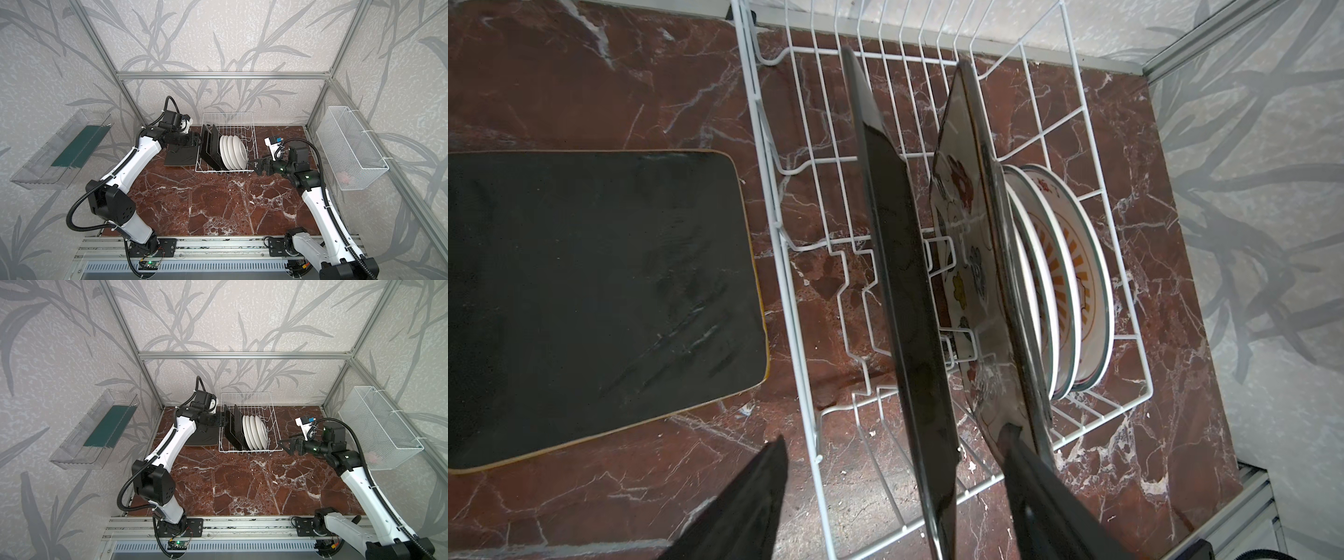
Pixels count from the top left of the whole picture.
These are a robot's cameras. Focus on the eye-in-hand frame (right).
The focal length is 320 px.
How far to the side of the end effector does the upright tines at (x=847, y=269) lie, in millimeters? 46 mm to the left.
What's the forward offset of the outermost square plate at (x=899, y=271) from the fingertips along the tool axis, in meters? Around 0.053 m.
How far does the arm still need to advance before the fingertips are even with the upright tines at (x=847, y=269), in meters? Around 0.240 m.
